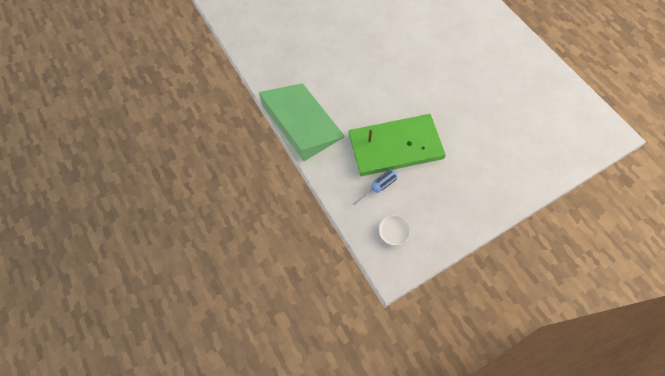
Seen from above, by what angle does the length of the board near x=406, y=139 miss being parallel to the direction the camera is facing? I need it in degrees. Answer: 80 degrees
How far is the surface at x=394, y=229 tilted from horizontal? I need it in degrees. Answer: 0 degrees
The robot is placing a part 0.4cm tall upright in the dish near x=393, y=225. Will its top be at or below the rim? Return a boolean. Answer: True
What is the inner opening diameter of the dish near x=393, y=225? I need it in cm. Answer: 5.1cm
